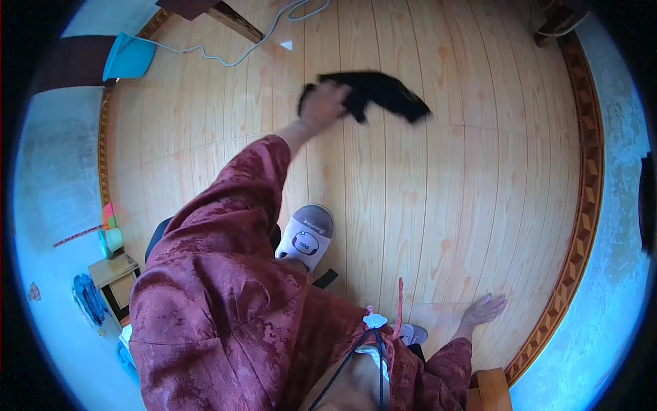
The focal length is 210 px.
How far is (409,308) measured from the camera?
21.93 inches

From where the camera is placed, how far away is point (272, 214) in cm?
28.6

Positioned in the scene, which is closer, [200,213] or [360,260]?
[200,213]

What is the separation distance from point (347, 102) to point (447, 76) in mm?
266

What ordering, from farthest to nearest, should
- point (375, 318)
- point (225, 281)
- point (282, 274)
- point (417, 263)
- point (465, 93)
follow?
point (417, 263) > point (465, 93) > point (375, 318) > point (282, 274) > point (225, 281)

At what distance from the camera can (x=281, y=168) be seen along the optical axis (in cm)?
34.2

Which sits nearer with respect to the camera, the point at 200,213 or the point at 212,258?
the point at 212,258

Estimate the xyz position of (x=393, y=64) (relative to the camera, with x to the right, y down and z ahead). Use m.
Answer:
(0.142, -0.347, 0.416)

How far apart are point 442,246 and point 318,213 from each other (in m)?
0.34

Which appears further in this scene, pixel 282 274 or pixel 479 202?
pixel 479 202

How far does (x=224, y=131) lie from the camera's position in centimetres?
58.6

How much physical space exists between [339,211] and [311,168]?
0.13 metres

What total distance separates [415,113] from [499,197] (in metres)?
0.30

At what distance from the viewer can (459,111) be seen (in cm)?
40.1

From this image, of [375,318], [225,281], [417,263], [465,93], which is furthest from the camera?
[417,263]

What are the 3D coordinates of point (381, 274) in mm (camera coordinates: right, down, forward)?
(127, 192, 555)

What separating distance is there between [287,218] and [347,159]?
0.766ft

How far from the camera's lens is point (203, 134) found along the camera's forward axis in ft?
2.02

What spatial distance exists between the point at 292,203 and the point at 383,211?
0.814 feet

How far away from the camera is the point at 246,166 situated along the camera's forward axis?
0.929ft

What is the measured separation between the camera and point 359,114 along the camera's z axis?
469 mm

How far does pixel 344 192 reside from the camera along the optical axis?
0.53 metres

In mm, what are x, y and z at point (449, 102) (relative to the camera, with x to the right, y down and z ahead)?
(273, -246, 404)
